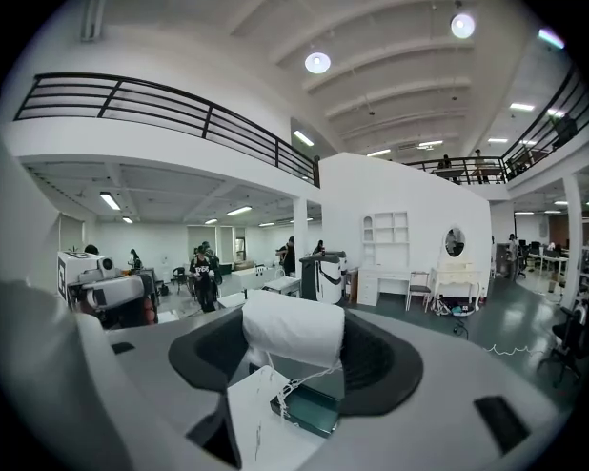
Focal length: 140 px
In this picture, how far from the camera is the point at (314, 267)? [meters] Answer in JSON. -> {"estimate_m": 2.45}
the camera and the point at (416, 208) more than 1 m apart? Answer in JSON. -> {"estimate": true}
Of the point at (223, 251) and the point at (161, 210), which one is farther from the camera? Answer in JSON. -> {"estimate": "point at (223, 251)"}
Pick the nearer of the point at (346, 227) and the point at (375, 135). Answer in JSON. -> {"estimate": "point at (346, 227)"}
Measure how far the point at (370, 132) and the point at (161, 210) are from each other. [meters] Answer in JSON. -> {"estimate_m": 8.63}
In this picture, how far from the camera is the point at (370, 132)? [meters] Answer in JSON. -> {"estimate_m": 5.19}
